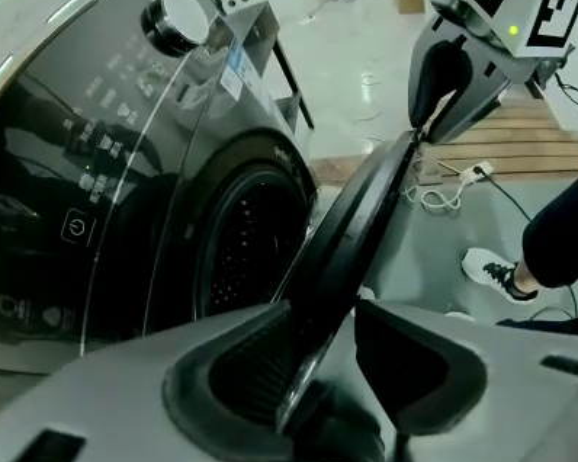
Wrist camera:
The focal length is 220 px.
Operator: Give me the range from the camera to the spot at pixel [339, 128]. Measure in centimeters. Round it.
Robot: 130 centimeters
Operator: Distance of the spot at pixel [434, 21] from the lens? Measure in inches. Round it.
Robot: 4 inches
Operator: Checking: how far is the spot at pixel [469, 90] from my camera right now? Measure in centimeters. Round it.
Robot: 12 centimeters
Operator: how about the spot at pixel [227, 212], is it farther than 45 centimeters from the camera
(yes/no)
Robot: No
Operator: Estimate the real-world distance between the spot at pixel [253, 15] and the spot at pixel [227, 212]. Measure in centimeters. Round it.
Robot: 86 centimeters
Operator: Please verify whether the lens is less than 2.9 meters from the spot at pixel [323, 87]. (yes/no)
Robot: Yes
